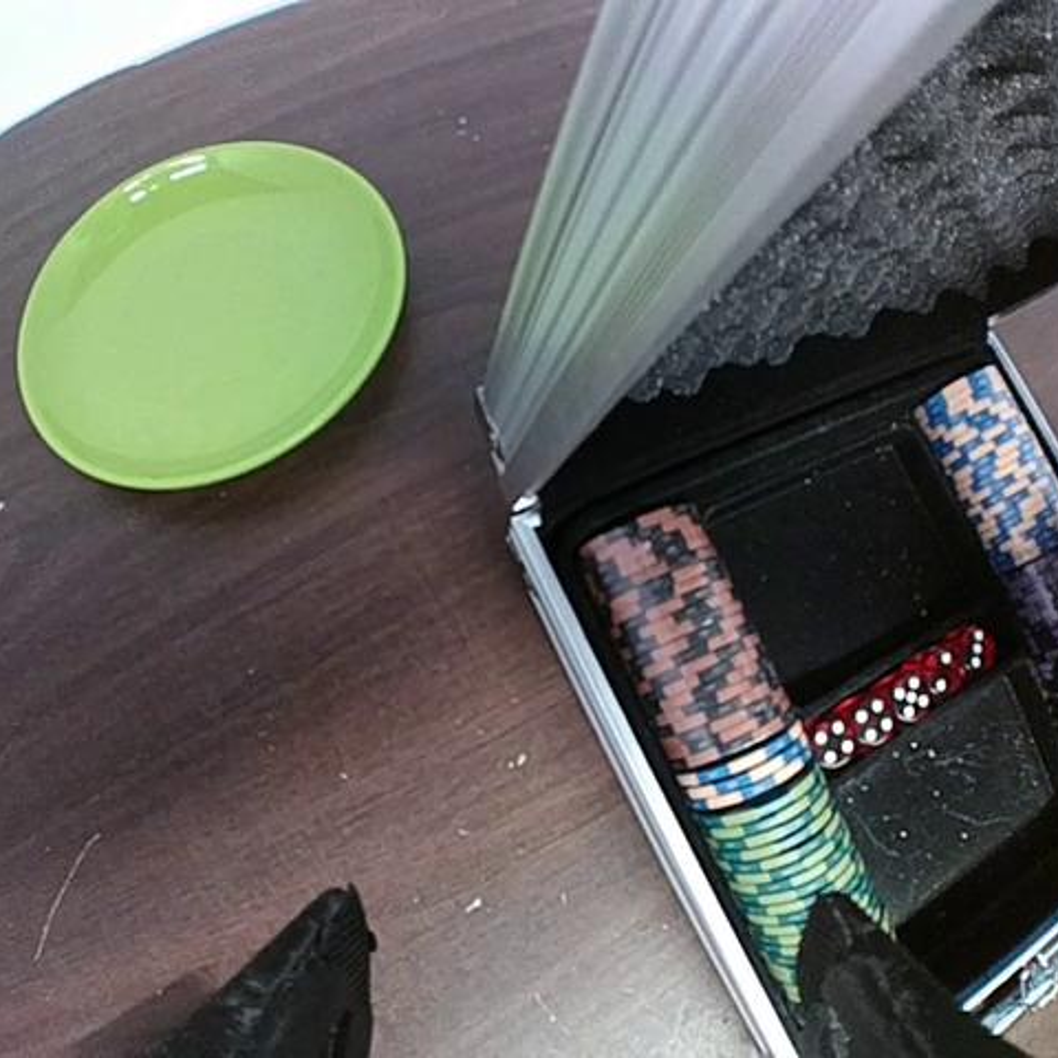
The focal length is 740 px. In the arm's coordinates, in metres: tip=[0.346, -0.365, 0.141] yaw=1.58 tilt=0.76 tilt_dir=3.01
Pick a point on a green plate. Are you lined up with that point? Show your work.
Green plate: pixel (208, 309)
Spot straight below the gripper: (527, 857)
Gap right in the picture ≈ -0.126 m
Gap up in the picture ≈ 0.182 m
Picture right, in the arm's axes = (cos(yaw), sin(yaw)) = (cos(1.58), sin(1.58)) = (-0.009, 1.000)
Picture up, in the arm's axes = (-sin(yaw), cos(yaw)) = (-1.000, -0.009)
Move = gap right · picture right + gap up · picture up = -0.126 · (-0.009, 1.000) + 0.182 · (-1.000, -0.009) = (-0.181, -0.128) m
Target = tip + move = (0.346, -0.365) + (-0.181, -0.128) = (0.165, -0.493) m
Distance to move = √((-0.181)² + (-0.128)²) = 0.222 m
Lined up (within 0.02 m)? 0.222 ≥ 0.02, so no
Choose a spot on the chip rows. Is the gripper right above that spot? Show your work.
Chip rows: pixel (702, 664)
Spot straight below the gripper: (527, 857)
Gap right in the picture ≈ 0.042 m
Gap up in the picture ≈ 0.054 m
Picture right, in the arm's axes = (cos(yaw), sin(yaw)) = (cos(1.58), sin(1.58)) = (-0.009, 1.000)
Picture up, in the arm's axes = (-sin(yaw), cos(yaw)) = (-1.000, -0.009)
Move = gap right · picture right + gap up · picture up = 0.042 · (-0.009, 1.000) + 0.054 · (-1.000, -0.009) = (-0.054, 0.042) m
Target = tip + move = (0.346, -0.365) + (-0.054, 0.042) = (0.292, -0.323) m
Distance to move = √((-0.054)² + 0.042²) = 0.068 m
Lined up (within 0.02 m)? 0.068 ≥ 0.02, so no
